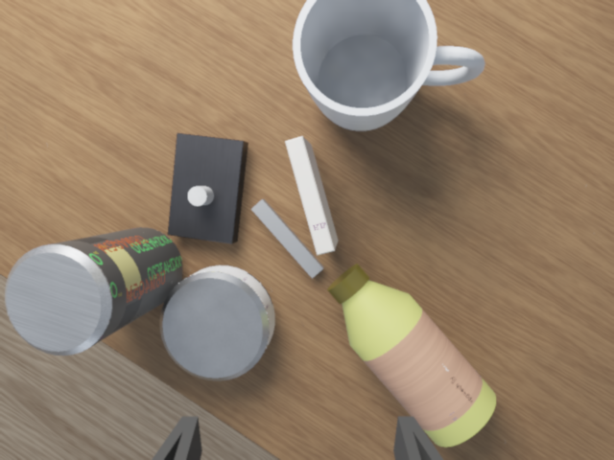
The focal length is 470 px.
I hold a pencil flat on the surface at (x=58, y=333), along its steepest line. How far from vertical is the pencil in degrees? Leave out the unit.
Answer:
90
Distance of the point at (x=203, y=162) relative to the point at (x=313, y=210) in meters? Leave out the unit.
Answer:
0.104
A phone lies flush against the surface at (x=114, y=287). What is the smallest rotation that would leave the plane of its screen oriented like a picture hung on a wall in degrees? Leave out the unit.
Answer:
1
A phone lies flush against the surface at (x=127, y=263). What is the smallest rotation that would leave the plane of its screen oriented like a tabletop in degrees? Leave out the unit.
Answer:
90
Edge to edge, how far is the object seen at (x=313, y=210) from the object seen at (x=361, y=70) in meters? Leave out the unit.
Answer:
0.021
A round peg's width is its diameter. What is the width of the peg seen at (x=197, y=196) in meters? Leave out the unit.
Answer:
0.014
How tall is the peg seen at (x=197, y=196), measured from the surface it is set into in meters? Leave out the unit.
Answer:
0.018
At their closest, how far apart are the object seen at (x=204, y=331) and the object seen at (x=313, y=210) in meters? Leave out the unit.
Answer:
0.059
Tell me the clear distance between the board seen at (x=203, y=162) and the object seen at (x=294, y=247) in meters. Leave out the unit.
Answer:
0.010
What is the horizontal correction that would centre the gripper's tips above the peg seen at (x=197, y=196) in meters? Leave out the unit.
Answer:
0.118
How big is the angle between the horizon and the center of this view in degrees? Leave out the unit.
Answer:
82
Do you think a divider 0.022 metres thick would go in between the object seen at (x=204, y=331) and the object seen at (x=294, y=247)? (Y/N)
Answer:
Y
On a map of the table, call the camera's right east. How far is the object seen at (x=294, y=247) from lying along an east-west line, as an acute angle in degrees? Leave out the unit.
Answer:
48
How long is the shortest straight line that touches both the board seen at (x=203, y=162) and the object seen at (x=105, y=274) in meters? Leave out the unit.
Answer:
0.005
